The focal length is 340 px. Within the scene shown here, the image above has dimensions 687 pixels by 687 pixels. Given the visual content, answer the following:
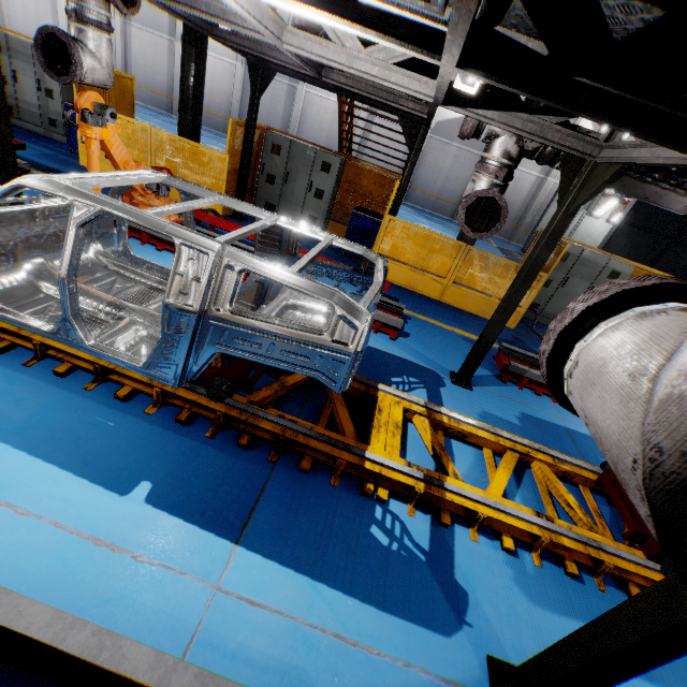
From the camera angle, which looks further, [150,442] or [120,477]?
[150,442]

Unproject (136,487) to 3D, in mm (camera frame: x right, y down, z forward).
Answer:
(-1660, 1160, 2760)

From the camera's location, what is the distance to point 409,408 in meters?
4.34

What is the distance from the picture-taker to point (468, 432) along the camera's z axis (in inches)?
171

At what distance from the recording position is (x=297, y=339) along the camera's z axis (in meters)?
2.58

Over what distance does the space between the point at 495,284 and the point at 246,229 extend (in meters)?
6.99

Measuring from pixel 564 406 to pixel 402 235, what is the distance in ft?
24.5

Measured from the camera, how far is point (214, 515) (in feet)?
9.07

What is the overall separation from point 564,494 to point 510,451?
27.2 inches

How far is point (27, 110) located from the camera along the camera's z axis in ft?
32.4

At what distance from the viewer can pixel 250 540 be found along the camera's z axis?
270 cm

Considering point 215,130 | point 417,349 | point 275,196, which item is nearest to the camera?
point 417,349

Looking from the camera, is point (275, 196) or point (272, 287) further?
point (275, 196)

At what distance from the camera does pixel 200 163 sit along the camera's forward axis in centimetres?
838

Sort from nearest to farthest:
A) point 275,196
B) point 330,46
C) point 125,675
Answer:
1. point 125,675
2. point 330,46
3. point 275,196

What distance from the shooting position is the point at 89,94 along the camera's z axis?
4641 mm

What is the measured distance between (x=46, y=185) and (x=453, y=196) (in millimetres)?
23147

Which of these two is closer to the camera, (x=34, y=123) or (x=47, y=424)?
(x=47, y=424)

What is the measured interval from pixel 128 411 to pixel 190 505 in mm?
1189

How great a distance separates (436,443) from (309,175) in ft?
26.1

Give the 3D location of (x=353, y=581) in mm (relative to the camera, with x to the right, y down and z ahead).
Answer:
(80, 1855, 2680)

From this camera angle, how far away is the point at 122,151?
17.8 feet

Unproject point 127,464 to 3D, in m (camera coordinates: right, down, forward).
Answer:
(-1.82, 1.02, 2.89)
